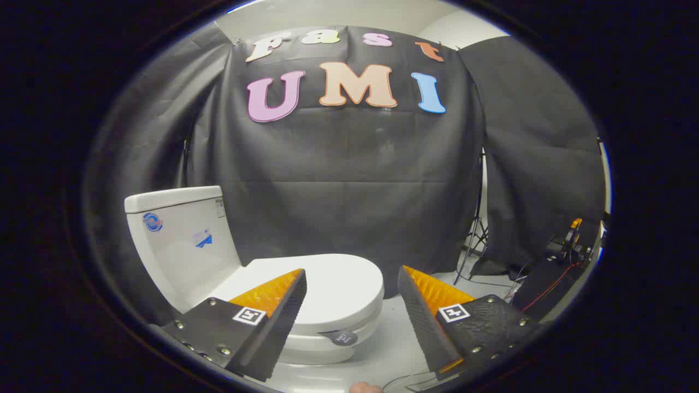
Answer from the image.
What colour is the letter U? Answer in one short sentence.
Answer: The letter U is purple.
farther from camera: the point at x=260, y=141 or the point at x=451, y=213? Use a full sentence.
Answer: In terms of distance to the camera, between the point at x=260, y=141 and the point at x=451, y=213 the larger belongs to the point at x=451, y=213.
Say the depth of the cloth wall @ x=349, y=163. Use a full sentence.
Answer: The cloth wall @ x=349, y=163 sits 726 mm from the camera.
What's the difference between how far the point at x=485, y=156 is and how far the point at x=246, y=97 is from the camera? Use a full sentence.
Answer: Relative to the camera, the point at x=485, y=156 is deeper than the point at x=246, y=97 by 133 mm.
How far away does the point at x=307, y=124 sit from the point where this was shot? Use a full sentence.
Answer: In camera coordinates, the point at x=307, y=124 has a depth of 680 mm.
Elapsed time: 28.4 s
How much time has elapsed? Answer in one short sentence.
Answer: The elapsed time is 28.4 s.
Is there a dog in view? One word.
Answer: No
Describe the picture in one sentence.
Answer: A fisheye view shows two gripper fingers in front of a white toilet with its lid closed, with black cloth hung behind it and colourful letters above.
